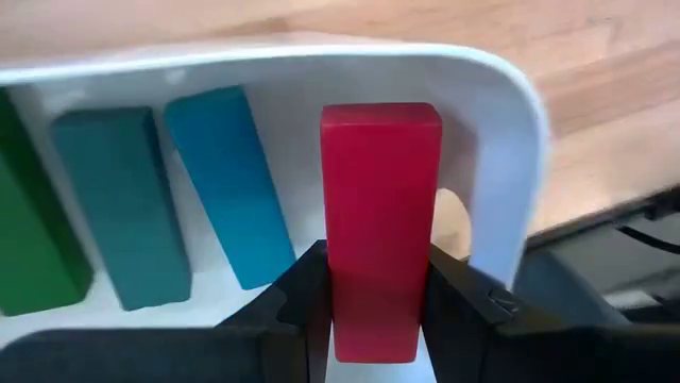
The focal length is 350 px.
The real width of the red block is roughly 2.4 centimeters.
